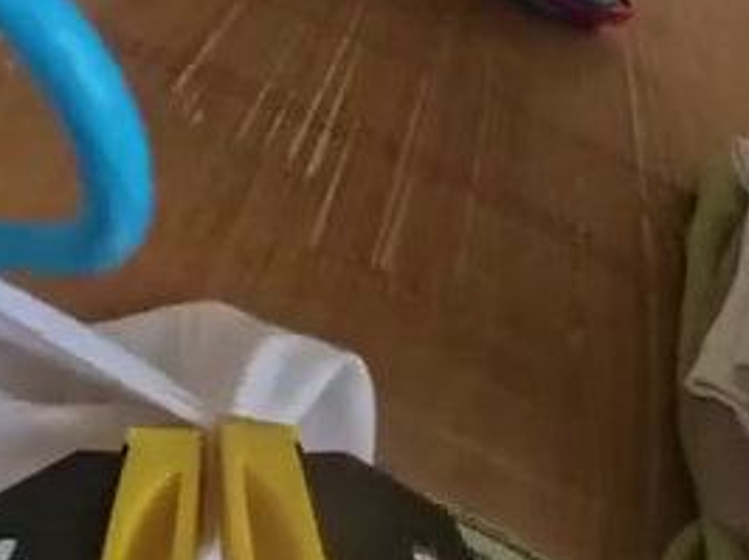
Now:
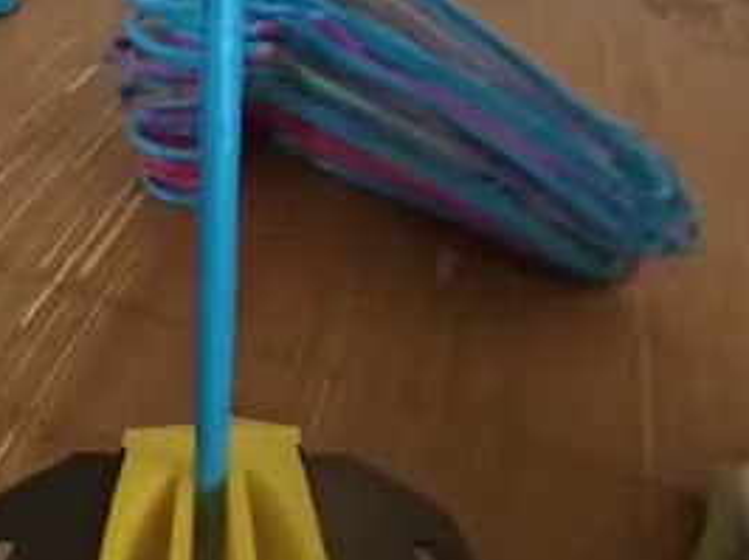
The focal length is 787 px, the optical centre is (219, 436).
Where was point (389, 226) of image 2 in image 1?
out of view
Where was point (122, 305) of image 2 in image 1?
out of view
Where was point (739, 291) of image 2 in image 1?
[714, 70]
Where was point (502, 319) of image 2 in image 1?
[503, 32]
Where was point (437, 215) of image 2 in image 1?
out of view
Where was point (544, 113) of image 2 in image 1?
out of view
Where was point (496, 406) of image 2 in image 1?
[502, 87]
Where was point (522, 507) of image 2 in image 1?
[530, 159]
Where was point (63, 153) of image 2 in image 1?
out of view
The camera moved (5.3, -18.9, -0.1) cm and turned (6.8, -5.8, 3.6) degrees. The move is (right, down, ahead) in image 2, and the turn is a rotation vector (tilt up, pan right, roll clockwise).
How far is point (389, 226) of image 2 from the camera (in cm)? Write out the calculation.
Same point in image 1: out of view, so can't triangulate
Depth ≈ 64.6 cm
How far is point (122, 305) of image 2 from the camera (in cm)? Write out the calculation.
Same point in image 1: out of view, so can't triangulate
Depth ≈ 56.1 cm
